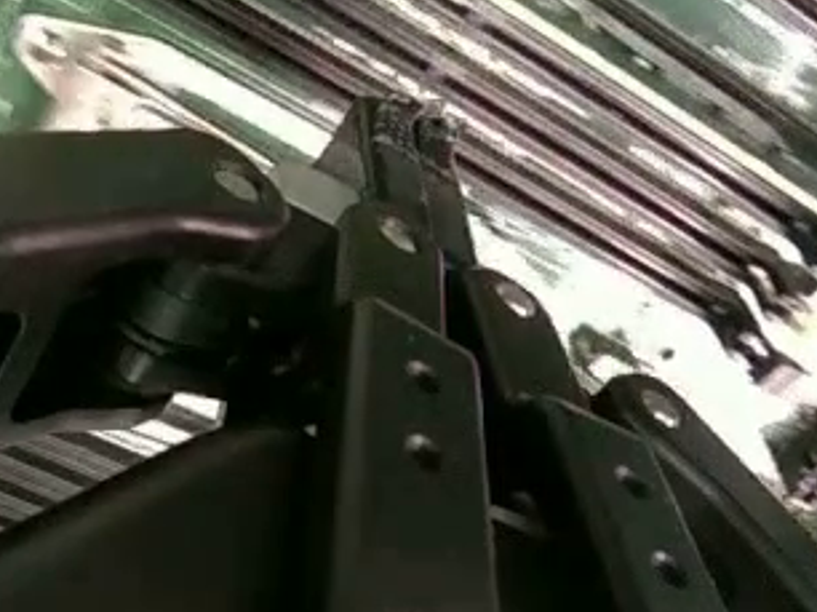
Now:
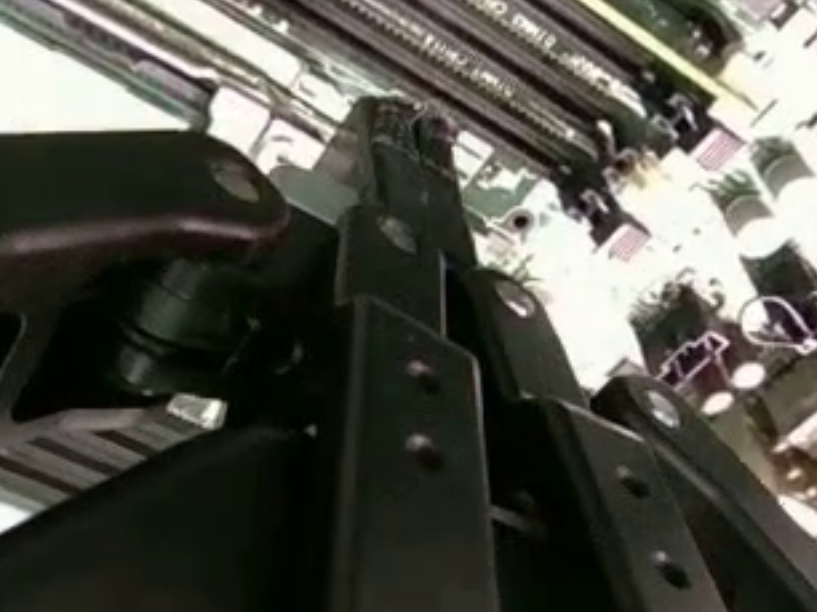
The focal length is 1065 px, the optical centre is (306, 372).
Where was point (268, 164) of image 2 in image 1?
hidden
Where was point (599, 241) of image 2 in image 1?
[756, 380]
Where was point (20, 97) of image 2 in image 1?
hidden
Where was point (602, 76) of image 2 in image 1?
[754, 224]
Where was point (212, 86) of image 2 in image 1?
hidden
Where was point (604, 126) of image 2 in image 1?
[756, 271]
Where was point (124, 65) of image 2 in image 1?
hidden
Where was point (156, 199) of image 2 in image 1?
on the gripper
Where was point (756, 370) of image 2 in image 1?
out of view
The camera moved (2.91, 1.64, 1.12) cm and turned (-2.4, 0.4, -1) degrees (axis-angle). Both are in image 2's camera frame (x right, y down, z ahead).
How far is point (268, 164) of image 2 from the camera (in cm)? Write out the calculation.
In image 1: hidden, so can't triangulate
Depth by eye: about 17.7 cm
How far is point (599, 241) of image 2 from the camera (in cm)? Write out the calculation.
In image 1: (756, 380)
Lens distortion: small
With the camera's turn undone = (756, 380) rotated by (2.4, -0.4, 1) degrees = (748, 343)
Shift in x = 748 - 599 = 149 px
Pixels from centre = 748 - 306 = 442 px
Depth = (focal length * move right - pixels from centre * move ahead) / shift = (1065 * 2.91 - 442 * 1.12) / 149 = (3099.15 - 495.04) / 149 = 2604.11 / 149 = 17.5 cm
